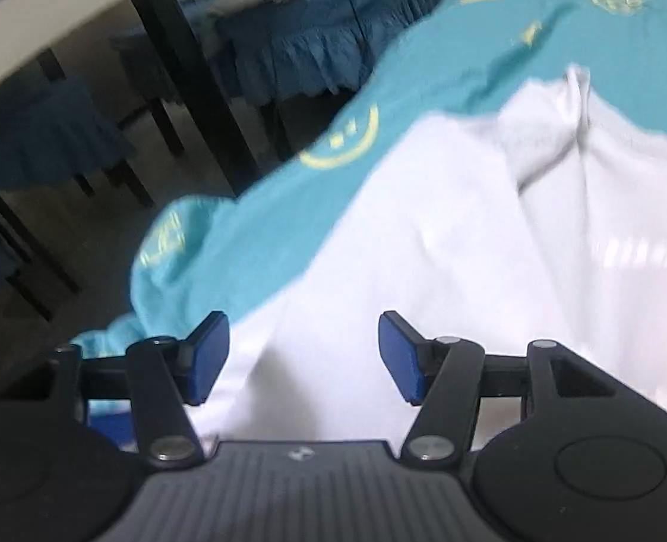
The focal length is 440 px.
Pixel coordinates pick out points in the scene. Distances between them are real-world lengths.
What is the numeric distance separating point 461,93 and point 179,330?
287 mm

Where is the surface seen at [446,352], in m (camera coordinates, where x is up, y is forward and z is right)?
(-0.019, 0.098, 0.026)

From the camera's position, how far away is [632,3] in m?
0.379

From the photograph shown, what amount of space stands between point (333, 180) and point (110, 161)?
89.0 cm

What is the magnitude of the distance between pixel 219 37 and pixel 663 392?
0.915 meters

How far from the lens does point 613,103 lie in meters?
0.284

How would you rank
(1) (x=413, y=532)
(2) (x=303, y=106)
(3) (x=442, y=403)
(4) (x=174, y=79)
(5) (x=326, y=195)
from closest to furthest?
(1) (x=413, y=532) → (3) (x=442, y=403) → (5) (x=326, y=195) → (4) (x=174, y=79) → (2) (x=303, y=106)

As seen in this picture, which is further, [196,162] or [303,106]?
[196,162]

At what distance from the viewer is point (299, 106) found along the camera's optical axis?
1053mm

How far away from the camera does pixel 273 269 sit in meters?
0.283

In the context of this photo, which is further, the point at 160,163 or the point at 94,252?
the point at 160,163

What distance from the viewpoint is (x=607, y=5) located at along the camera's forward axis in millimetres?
390

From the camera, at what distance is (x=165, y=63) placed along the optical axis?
58.9 cm

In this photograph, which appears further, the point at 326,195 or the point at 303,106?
the point at 303,106

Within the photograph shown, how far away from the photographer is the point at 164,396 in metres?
0.071

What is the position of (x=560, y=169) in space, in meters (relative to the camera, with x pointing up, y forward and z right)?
(0.049, 0.203, 0.119)

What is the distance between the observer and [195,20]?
0.770m

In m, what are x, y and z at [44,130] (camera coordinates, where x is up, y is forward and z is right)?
(0.304, 0.812, -0.661)

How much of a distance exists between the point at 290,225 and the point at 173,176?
1.051 metres

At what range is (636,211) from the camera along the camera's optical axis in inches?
7.15

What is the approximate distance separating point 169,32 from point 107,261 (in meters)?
0.694

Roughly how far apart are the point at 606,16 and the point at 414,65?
25.1 centimetres

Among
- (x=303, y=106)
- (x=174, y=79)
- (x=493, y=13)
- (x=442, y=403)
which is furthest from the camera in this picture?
(x=303, y=106)
